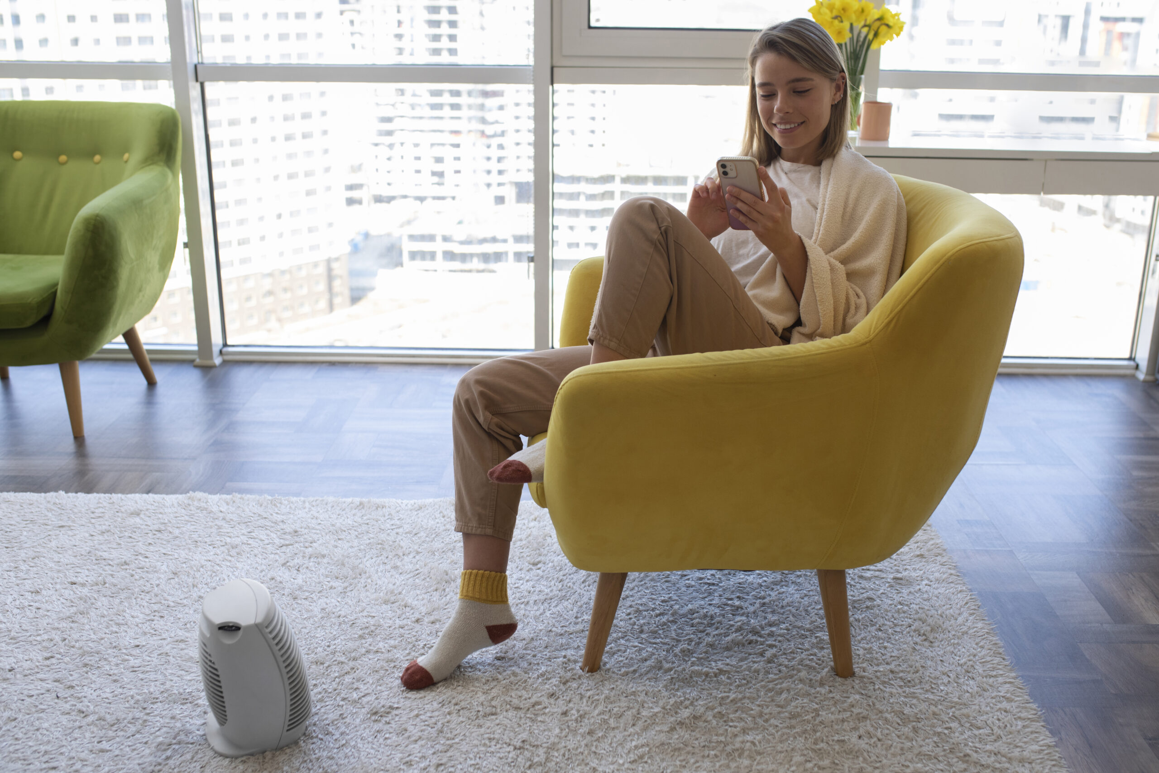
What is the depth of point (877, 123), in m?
2.61
